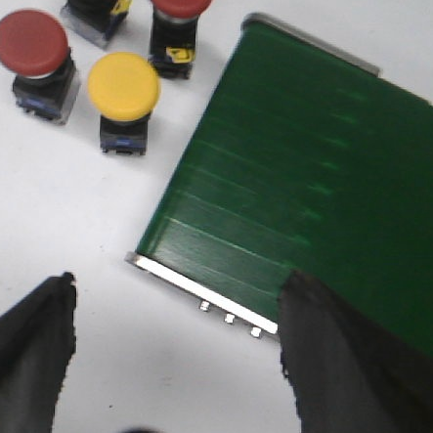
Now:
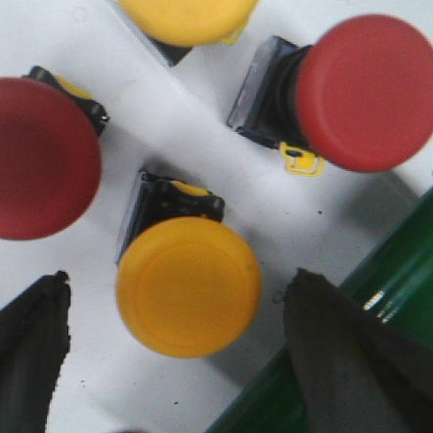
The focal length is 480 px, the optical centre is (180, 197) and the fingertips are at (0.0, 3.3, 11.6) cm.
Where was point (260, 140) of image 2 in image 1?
[162, 63]
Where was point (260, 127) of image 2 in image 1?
[155, 49]
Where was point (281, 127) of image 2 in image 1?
[162, 37]
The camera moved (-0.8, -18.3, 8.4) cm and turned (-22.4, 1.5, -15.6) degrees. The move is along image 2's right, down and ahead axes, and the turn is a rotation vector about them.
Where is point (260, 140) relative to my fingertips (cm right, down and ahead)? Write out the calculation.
In image 1: (162, 63)
Lens distortion: small
Corrected for the turn = (162, 63) rotated by (22.4, -1.5, 15.6) degrees = (218, -177)
Shift in y = -177 - 140 = -317 px
Pixels from centre = -177 - 197 = -374 px
Depth = (focal length · move down - pixels from centre · move ahead) / shift = (480 · (-18.3) - (-374) · 8.4) / (-317) = (-8784 - (-3141.6)) / (-317) = -5642.4 / (-317) = 17.8 cm
Right of the camera = (x - centre x) · depth / focal length = (260 - 180) · 17.8 / 480 = 3.0 cm
Down from the camera = (y - centre y) · depth / focal length = (140 - 197) · 17.8 / 480 = -2.1 cm
From the fingertips = (right, down, depth) - fingertips = (3.0, -2.1, 17.8) - (0.0, 3.3, 11.6) = (3.0, -5.4, 6.2) cm
Between the fingers? no
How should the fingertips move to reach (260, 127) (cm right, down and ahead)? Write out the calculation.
In image 1: (155, 49)
Lens distortion: small
Corrected for the turn = (155, 49) rotated by (22.4, -1.5, 15.6) degrees = (215, -200)
Shift in y = -200 - 127 = -327 px
Pixels from centre = -200 - 197 = -397 px
Depth = (focal length · move down - pixels from centre · move ahead) / shift = (480 · (-18.3) - (-397) · 8.4) / (-327) = (-8784 - (-3334.8)) / (-327) = -5449.2 / (-327) = 16.7 cm
Right of the camera = (x - centre x) · depth / focal length = (260 - 180) · 16.7 / 480 = 2.8 cm
Down from the camera = (y - centre y) · depth / focal length = (127 - 197) · 16.7 / 480 = -2.4 cm
From the fingertips = (right, down, depth) - fingertips = (2.8, -2.4, 16.7) - (0.0, 3.3, 11.6) = (2.8, -5.7, 5.1) cm
Between the fingers? no
